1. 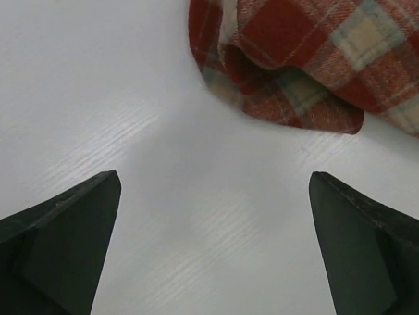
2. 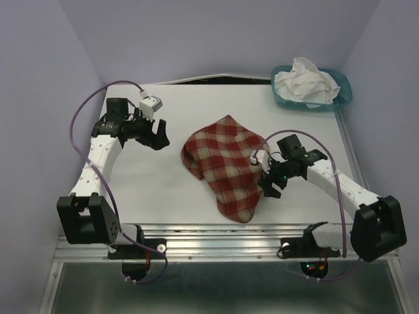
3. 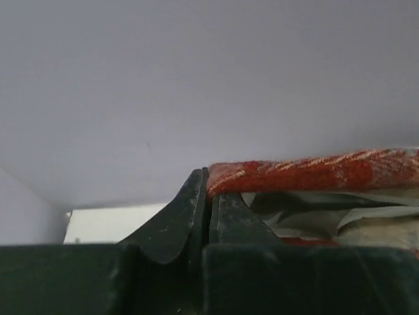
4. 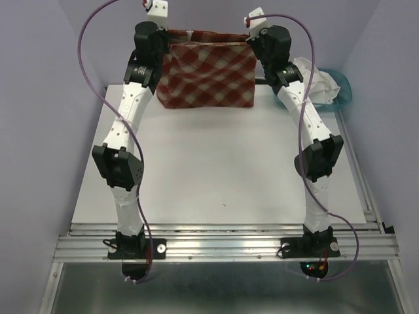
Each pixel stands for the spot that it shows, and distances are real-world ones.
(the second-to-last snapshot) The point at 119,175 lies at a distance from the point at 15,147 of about 14.2 centimetres.
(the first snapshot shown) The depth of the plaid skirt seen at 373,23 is 25.7 centimetres.
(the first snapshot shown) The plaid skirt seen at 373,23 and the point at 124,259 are 27.9 centimetres apart.
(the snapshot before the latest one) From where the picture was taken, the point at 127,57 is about 36.3 centimetres away.
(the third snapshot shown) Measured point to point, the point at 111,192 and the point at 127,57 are 28.5 centimetres apart.
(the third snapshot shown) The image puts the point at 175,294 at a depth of 5.3 centimetres.
